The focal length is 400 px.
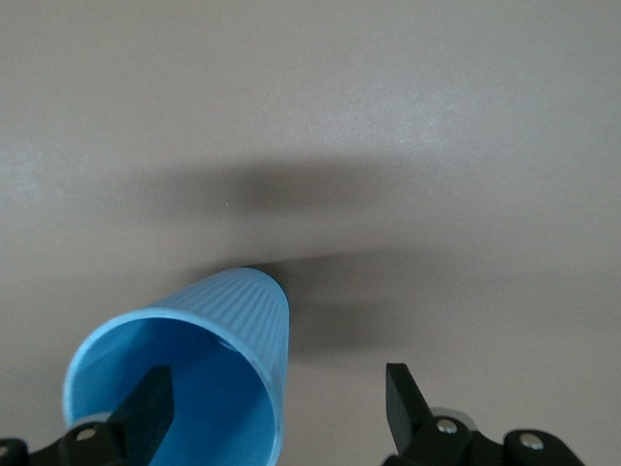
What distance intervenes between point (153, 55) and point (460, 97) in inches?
6.83

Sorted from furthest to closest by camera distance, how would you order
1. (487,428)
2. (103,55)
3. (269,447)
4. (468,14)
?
(487,428) > (103,55) > (468,14) > (269,447)

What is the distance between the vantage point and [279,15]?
0.216 meters

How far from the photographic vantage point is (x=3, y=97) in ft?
0.785

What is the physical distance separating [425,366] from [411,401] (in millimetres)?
134

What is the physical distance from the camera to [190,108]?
230 millimetres

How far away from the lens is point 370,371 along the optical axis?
251 millimetres

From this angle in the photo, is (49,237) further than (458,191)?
Yes

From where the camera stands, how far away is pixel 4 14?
9.04 inches

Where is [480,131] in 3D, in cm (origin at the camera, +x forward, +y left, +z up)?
(21.8, -9.2, 5.5)

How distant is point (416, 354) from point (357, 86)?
161mm

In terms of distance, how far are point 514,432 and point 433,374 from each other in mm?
149

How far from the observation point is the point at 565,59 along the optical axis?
20.7cm

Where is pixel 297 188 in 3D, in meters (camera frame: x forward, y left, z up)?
(0.233, 0.008, 0.026)

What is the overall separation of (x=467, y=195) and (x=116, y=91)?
0.211 metres

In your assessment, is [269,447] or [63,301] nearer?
[269,447]

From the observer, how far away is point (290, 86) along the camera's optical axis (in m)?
0.223

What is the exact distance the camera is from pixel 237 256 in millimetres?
245

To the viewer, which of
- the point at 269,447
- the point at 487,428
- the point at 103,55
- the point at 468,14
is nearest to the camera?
the point at 269,447

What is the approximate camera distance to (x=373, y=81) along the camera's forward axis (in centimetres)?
21.8

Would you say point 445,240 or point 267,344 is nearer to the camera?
point 267,344

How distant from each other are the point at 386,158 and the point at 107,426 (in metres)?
0.179

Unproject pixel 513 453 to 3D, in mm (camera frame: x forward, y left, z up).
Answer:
(96, -48, -52)
